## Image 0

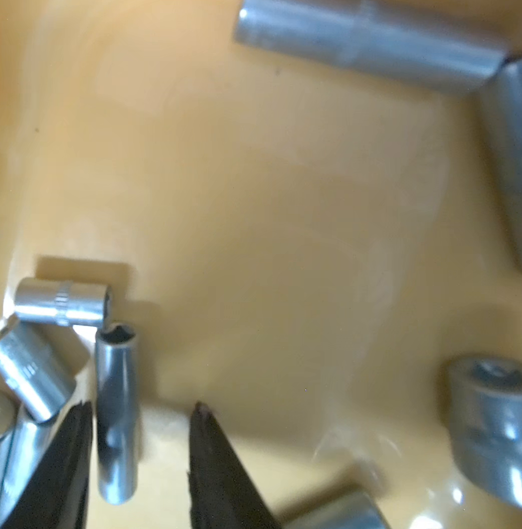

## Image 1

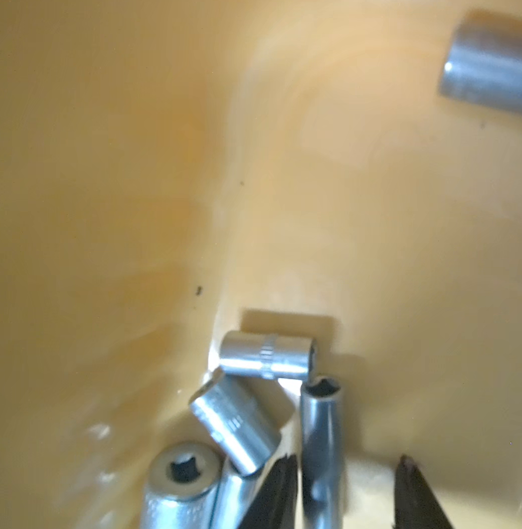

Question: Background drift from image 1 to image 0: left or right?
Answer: left

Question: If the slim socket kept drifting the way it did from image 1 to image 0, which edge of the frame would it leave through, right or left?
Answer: left

